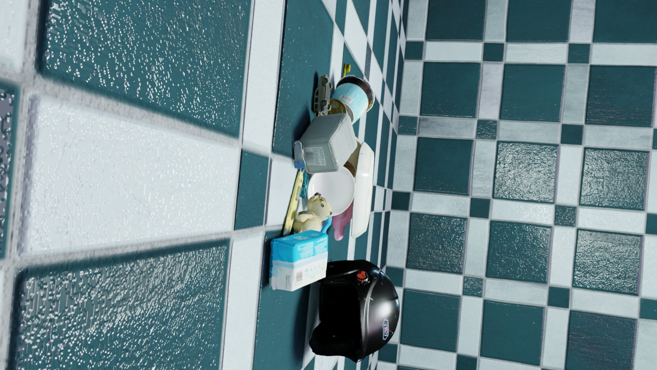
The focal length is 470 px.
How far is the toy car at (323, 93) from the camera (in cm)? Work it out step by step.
Endpoints: (325, 74), (320, 116)
Actual span: about 9.3 cm
Span in the image = sqrt((325 - 320)^2 + (116 - 74)^2) = 42 px
Depth = focal length * actual span / span in the image = 470 * 9.3 / 42 = 104.1 cm
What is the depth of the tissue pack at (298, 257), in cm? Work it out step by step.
Endpoints: (295, 233), (294, 290)
Actual span: about 10.7 cm
Span in the image = sqrt((295 - 294)^2 + (290 - 233)^2) = 57 px
Depth = focal length * actual span / span in the image = 470 * 10.7 / 57 = 88.2 cm
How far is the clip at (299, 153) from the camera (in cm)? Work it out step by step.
Endpoints: (299, 140), (299, 169)
Actual span: about 5.8 cm
Span in the image = 169 - 140 = 29 px
Depth = focal length * actual span / span in the image = 470 * 5.8 / 29 = 94.0 cm
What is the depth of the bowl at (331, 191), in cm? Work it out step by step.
Endpoints: (332, 172), (332, 216)
Actual span: about 10.0 cm
Span in the image = 216 - 172 = 44 px
Depth = focal length * actual span / span in the image = 470 * 10.0 / 44 = 106.8 cm
